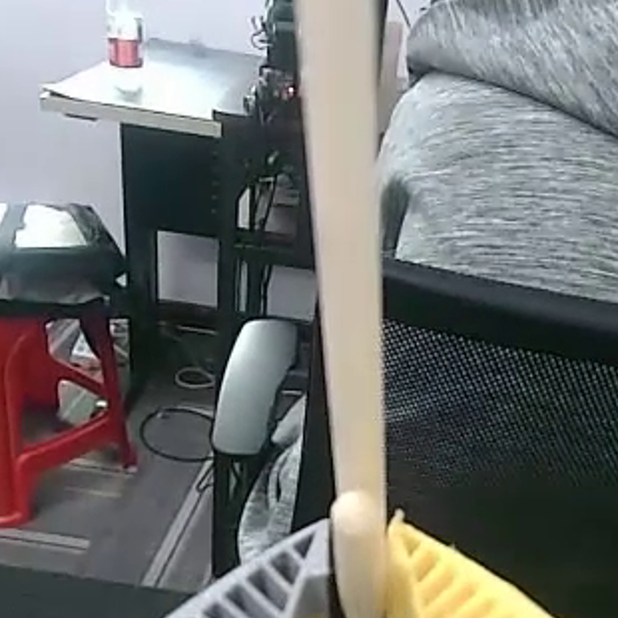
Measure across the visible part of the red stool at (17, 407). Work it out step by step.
Actual size ≈ 35.7 cm
Endpoints: (17, 319), (17, 525)
Size in pixels = 525 − 319 = 206 px
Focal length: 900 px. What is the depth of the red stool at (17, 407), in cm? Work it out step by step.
Depth = focal length × actual size / size in pixels = 900 × 35.7 / 206 = 156.0 cm
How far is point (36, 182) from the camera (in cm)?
205.2
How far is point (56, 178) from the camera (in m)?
2.047
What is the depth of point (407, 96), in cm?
85.9
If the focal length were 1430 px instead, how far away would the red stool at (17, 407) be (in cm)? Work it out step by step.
Depth = focal length × actual size / size in pixels = 1430 × 35.7 / 206 = 247.8 cm
